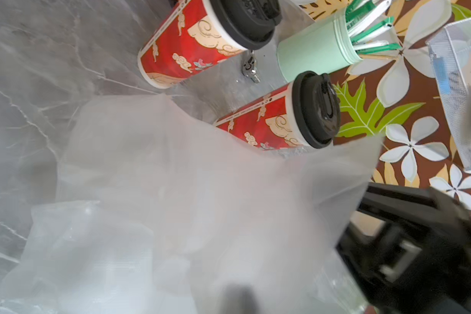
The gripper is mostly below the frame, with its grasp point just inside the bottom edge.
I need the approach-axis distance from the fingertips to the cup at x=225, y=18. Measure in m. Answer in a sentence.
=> The remaining forward travel before the fingers are even with the cup at x=225, y=18 is 0.184 meters.
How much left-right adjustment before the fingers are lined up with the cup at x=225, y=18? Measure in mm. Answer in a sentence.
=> To line the gripper up with the cup at x=225, y=18, it needs to move 10 millimeters left.
